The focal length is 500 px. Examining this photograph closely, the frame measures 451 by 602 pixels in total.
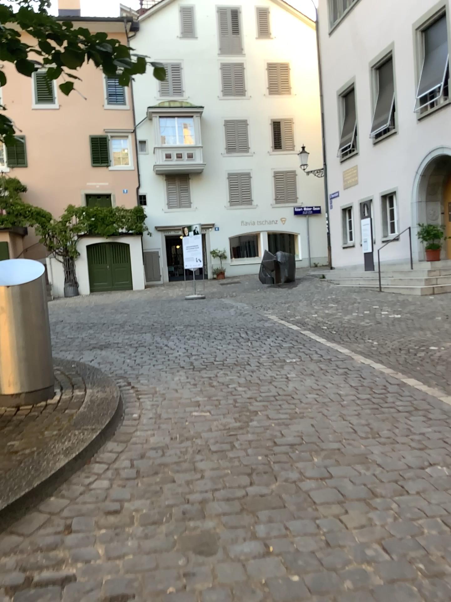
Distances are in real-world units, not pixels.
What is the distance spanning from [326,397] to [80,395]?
6.91 ft

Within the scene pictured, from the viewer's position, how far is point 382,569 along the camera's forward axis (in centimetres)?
201

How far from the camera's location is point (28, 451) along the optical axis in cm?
302

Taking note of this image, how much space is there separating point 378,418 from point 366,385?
0.92 metres

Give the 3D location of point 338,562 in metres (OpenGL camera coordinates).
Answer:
(0.47, -1.11, -2.06)

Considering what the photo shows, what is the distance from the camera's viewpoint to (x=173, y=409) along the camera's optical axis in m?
4.02

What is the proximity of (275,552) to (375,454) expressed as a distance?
128cm

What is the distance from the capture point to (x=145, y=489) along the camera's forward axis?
8.85ft

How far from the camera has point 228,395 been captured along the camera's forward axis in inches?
173

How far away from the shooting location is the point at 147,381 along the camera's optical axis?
480 centimetres

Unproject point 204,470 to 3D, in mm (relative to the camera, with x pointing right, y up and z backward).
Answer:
(-118, -1032, -2918)

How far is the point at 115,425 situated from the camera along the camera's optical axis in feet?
11.7

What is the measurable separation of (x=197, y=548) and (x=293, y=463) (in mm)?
1013

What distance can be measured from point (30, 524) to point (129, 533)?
476 millimetres

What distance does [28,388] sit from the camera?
158 inches

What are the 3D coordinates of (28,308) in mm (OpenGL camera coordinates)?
(-1592, -111, -4031)

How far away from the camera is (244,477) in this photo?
282cm
